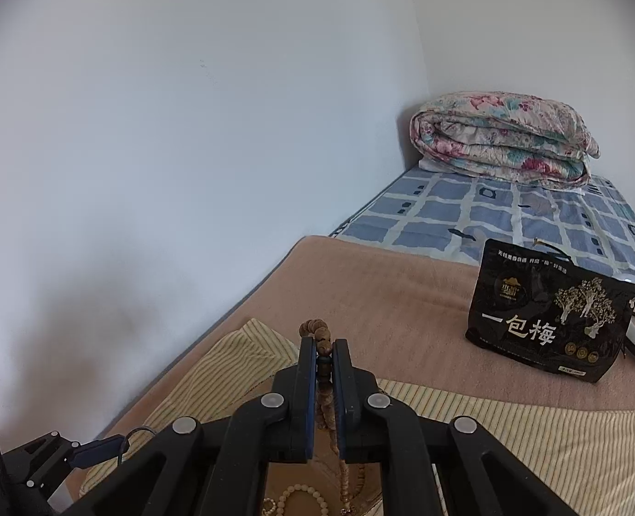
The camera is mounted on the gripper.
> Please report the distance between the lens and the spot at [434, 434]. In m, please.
0.065 m
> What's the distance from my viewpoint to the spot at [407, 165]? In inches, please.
43.1 in
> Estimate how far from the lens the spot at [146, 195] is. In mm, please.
349 mm
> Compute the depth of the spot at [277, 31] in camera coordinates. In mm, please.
442 mm
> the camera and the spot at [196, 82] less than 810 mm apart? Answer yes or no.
yes
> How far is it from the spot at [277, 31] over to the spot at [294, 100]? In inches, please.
6.6 in
